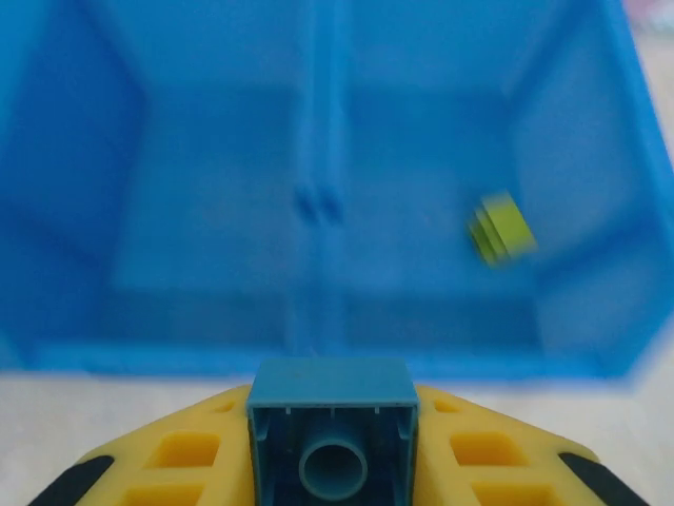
Looking through the camera, point x=56, y=425 is about 0.24 meters away.
The z-distance from the camera to the light blue brick at x=331, y=438 is 0.07 meters.
Of point x=542, y=308 and point x=26, y=114, the camera is closer to point x=26, y=114.
